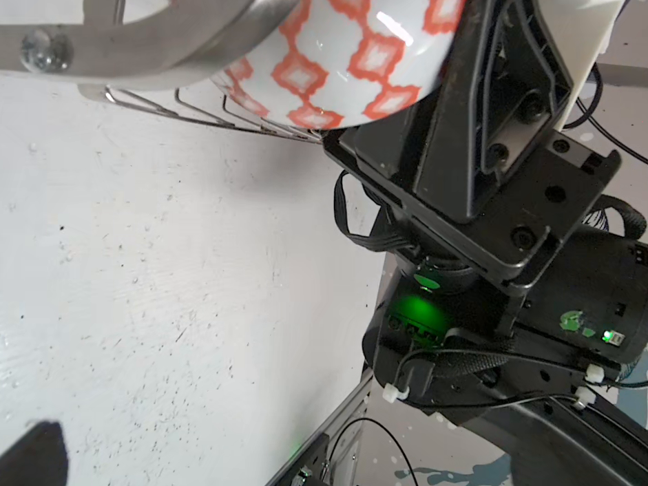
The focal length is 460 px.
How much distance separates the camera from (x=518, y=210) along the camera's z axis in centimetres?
16.5

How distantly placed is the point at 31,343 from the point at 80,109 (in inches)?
4.09

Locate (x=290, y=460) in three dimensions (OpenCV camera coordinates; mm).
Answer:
(-43, 235, 585)

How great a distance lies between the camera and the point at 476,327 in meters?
0.28

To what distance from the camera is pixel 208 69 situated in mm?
89

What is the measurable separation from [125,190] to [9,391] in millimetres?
100

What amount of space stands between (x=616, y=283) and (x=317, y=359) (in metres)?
0.40

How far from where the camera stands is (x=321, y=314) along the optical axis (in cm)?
56.5

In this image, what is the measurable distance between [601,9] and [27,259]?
0.858 feet

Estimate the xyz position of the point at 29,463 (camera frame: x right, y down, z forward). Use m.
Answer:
(-0.052, 0.036, 0.084)

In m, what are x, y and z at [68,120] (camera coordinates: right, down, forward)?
(-0.115, -0.052, 0.196)

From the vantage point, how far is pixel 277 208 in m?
0.40

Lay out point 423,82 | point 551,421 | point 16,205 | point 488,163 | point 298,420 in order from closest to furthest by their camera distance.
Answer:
point 423,82 < point 488,163 < point 16,205 < point 551,421 < point 298,420

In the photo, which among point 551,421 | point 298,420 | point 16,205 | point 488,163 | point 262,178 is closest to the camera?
point 488,163

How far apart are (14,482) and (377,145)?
0.13 metres

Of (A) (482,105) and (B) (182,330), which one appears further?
(B) (182,330)

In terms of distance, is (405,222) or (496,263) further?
(405,222)

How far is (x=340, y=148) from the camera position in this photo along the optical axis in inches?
7.82

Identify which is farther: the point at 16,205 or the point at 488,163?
the point at 16,205

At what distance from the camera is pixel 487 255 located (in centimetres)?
16.4

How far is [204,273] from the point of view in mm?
326

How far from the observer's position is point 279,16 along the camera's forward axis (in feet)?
0.27

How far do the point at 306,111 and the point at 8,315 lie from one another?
16.2 centimetres
